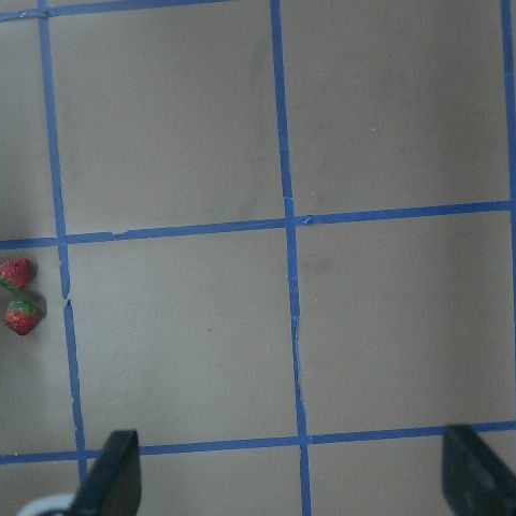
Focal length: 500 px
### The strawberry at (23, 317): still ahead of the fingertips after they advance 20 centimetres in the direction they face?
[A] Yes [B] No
[A]

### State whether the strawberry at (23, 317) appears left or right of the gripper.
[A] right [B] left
[B]

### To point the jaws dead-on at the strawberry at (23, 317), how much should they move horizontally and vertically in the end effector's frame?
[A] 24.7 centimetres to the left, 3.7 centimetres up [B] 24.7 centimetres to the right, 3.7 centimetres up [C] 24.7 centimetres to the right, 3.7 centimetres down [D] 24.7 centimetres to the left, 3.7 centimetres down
[D]

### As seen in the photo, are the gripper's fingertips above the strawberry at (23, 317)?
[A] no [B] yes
[A]

